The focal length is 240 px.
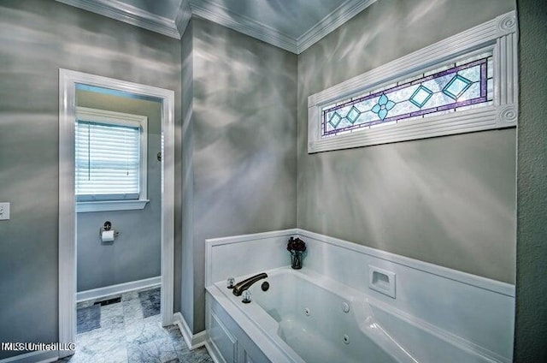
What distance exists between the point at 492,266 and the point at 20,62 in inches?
121

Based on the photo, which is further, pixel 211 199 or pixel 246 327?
pixel 211 199

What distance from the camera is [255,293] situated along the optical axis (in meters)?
1.91

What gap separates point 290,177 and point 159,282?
2.14 meters

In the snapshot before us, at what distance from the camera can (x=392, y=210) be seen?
1583mm

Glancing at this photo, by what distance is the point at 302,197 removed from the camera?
7.68 feet

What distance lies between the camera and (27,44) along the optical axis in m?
1.60

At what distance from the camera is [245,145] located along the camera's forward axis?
2082 millimetres

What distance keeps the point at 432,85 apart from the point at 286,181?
136 cm

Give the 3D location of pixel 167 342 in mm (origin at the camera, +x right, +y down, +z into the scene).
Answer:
(-839, 1281, 1870)

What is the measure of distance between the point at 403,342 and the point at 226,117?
1.98 meters

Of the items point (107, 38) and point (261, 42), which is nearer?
point (107, 38)

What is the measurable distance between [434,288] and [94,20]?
297 centimetres

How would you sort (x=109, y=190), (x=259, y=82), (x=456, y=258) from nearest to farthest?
(x=456, y=258) < (x=259, y=82) < (x=109, y=190)

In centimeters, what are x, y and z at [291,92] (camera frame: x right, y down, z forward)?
(18, -90, 236)

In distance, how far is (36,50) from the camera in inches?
63.7

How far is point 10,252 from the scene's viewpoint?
1577mm

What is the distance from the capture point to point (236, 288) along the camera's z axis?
5.74 ft

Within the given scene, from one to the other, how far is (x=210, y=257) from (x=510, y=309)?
1803mm

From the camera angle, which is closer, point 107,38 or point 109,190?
point 107,38

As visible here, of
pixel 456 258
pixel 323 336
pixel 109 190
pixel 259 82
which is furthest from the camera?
pixel 109 190

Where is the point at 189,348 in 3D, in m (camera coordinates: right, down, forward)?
(-0.65, 1.28, 1.82)

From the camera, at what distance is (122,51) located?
1898 millimetres
